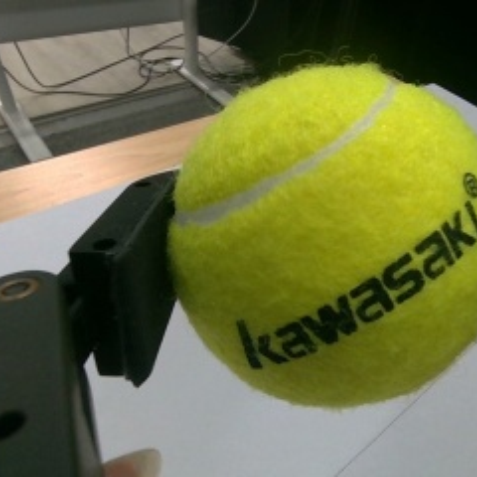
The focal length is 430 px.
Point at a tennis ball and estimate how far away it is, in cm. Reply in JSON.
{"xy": [338, 225], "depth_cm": 5.6}
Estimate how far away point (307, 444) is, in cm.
24.9
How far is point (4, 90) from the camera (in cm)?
158.5
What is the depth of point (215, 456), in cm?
23.9
